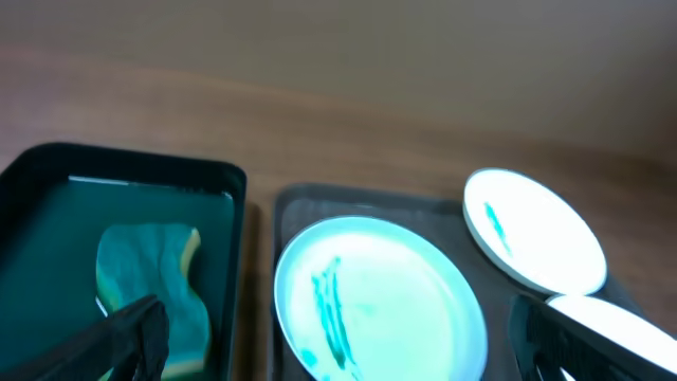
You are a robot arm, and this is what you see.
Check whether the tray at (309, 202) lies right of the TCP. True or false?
false
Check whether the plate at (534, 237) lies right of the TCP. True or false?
true
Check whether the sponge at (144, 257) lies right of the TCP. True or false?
false
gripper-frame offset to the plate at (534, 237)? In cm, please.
25.4 centimetres right, 17.7 centimetres down and 30.1 centimetres forward
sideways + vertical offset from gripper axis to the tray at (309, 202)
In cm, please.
3.3 centimetres left and 11.1 centimetres down
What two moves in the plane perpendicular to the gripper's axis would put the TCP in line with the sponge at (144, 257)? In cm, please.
14.2 centimetres left and 8.2 centimetres down
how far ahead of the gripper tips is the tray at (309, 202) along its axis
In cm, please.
~27.4 centimetres
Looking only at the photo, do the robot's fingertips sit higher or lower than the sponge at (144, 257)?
lower
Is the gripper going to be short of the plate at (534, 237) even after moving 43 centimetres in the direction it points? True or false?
false
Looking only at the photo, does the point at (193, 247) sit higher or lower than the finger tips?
higher
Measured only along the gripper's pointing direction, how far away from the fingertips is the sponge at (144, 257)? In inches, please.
~5.2 inches
